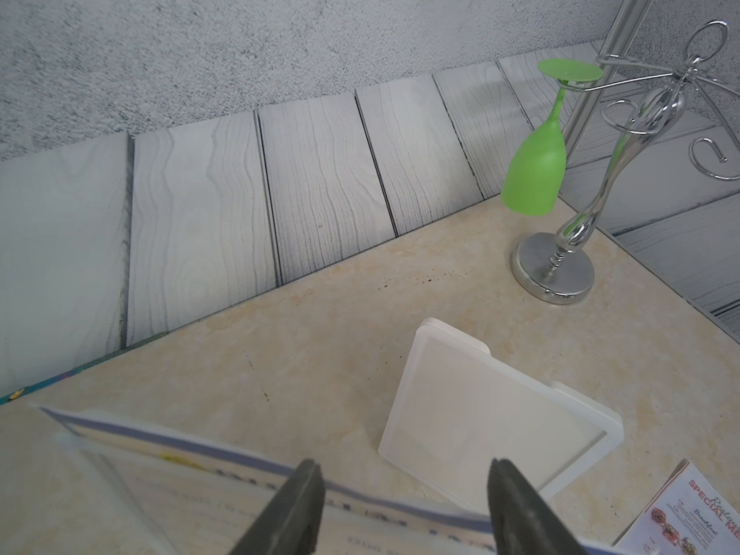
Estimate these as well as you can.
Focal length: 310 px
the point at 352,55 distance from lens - 37.7 centimetres
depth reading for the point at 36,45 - 26.5 centimetres
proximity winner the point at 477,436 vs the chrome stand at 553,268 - The point at 477,436
